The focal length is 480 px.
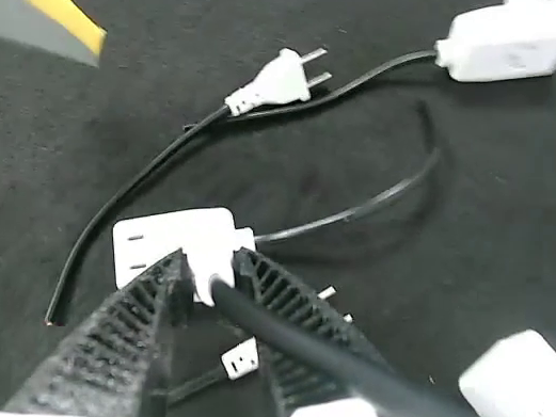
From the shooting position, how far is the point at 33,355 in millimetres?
193

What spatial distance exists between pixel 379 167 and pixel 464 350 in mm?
84

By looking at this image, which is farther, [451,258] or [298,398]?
[451,258]

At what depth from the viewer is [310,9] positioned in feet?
0.867

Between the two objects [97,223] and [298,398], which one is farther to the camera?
[97,223]

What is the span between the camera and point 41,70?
24.9 cm

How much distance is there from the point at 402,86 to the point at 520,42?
0.053m

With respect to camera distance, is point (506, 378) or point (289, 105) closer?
point (506, 378)

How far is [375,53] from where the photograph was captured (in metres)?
0.252

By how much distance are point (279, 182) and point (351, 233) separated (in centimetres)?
4.0

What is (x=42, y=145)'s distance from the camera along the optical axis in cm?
23.1

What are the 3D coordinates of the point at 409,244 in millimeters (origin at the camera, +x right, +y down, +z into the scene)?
(56, 15, 213)

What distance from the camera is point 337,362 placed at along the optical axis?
88mm

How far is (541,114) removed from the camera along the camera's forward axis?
0.238m

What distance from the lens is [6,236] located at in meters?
0.213

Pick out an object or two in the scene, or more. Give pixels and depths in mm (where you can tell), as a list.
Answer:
- loose plug (275, 81): 227 mm
- white plug (207, 281)
- socket block (157, 241)

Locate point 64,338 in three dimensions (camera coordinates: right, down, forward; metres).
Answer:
(-0.088, 0.053, 0.196)

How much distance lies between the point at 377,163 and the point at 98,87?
0.145 meters
